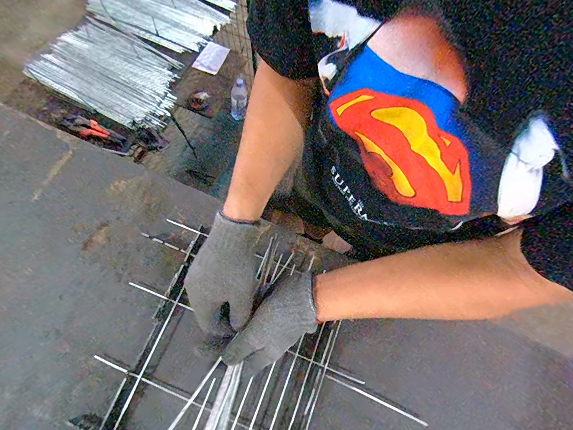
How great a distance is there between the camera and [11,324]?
0.48m

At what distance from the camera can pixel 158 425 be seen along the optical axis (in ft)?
1.44

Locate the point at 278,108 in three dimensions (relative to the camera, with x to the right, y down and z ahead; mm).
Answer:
(-11, -136, 386)

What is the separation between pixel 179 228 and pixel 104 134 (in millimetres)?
398

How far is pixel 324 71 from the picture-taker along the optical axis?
276mm

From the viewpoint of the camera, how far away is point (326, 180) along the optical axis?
15.81 inches

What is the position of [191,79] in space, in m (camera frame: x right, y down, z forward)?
(-0.365, -0.518, 1.155)

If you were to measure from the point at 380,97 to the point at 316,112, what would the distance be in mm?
136

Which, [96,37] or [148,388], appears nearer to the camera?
[148,388]

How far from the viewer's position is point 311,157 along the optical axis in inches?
15.73

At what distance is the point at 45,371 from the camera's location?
0.47 meters

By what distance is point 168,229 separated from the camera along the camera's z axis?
53.7 cm

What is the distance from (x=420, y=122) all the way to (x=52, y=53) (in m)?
1.00

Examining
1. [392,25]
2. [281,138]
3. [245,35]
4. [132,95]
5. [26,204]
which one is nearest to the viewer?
[392,25]

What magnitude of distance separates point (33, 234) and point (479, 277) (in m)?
0.67

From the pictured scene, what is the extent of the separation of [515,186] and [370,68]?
13.2cm

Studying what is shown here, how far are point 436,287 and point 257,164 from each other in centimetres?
25.8

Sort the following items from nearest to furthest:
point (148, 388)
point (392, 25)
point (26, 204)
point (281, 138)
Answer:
point (392, 25)
point (281, 138)
point (148, 388)
point (26, 204)

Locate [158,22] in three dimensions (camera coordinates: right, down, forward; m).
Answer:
(-0.358, -0.536, 0.839)

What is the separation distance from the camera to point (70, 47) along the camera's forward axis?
819mm

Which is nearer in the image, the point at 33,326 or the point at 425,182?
the point at 425,182

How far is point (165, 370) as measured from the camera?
46.8 cm

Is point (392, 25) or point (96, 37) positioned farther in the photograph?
point (96, 37)
